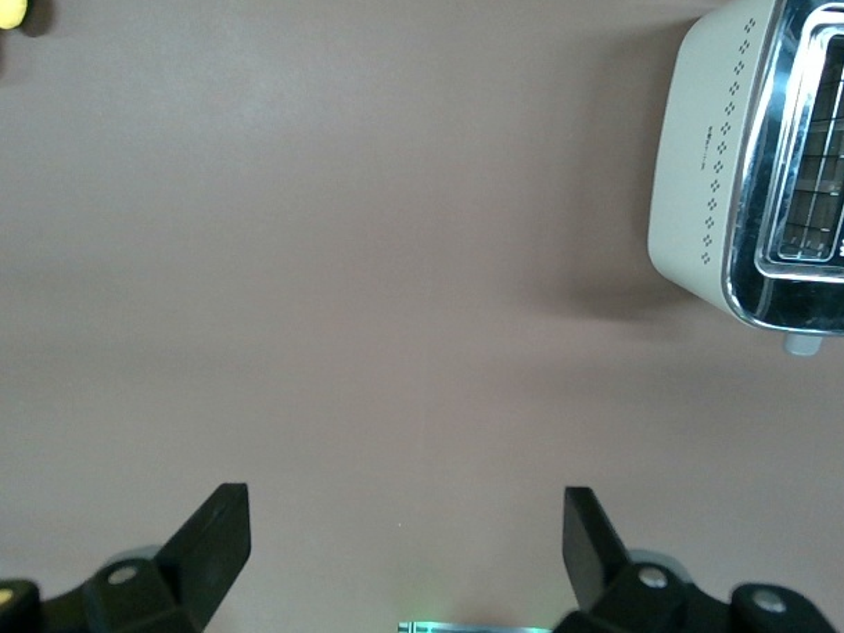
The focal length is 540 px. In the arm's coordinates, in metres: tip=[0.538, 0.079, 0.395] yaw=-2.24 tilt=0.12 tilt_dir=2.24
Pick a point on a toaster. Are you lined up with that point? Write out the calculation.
Toaster: at (768, 211)
Going straight down, the gripper lands at: (442, 271)
Gap right in the picture ≈ 0.222 m
Gap up in the picture ≈ 0.070 m
Picture right, in the arm's axes = (cos(yaw), sin(yaw)) = (cos(-2.24), sin(-2.24)) = (-0.620, -0.784)
Picture up, in the arm's axes = (-sin(yaw), cos(yaw)) = (0.784, -0.620)
Move = gap right × picture right + gap up × picture up = 0.222 × (-0.620, -0.784) + 0.070 × (0.784, -0.620) = (-0.083, -0.217) m
Goal = tip + move = (0.538, 0.079) + (-0.083, -0.217) = (0.455, -0.138) m
Distance to move = √((-0.083)² + (-0.217)²) = 0.232 m
Lined up (within 0.02 m)? 0.232 ≥ 0.02, so no
